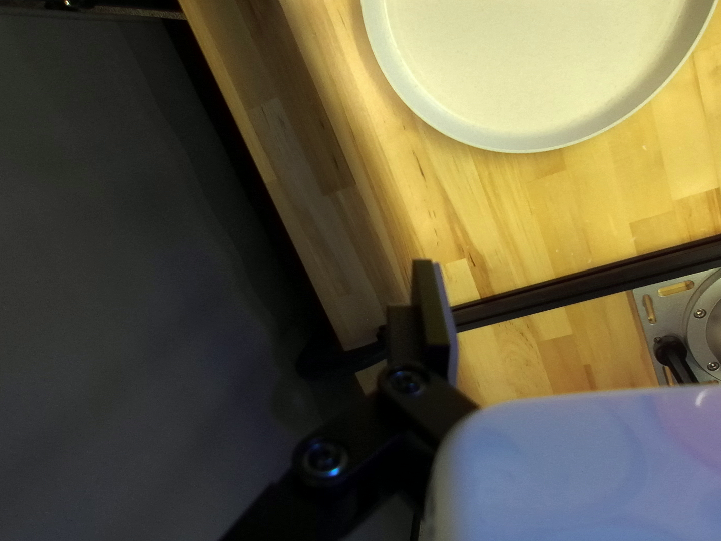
Can you tell how far the spot at column 74, row 290 is from the camera? No need to be exact. Say it as you would aloud.
Answer:
sixteen inches
How far away from the viewer does the spot at column 26, row 52 sit? No need to be exact. Say it as you would aloud.
Answer:
seventeen inches
Give me the direct distance from the spot at column 558, row 125 to the spot at column 74, row 290. No need to be exact. Say it as you would aloud.
Answer:
sixteen inches
Along the viewing direction, how far away is the spot at column 558, row 125? No need to be exact. Say it as you would aloud.
Answer:
seventeen inches
How far away from the viewer does the spot at column 279, row 152 sit? No need to be exact. Say it as you would aloud.
Answer:
nineteen inches
Please tell me the depth of the spot at column 148, row 207 as seen from the camera. No need to be exact. Say it as you would aloud.
Answer:
twenty inches
What depth does the camera see the spot at column 489, row 120 at? No need to be exact. Say it as you would aloud.
Answer:
seventeen inches
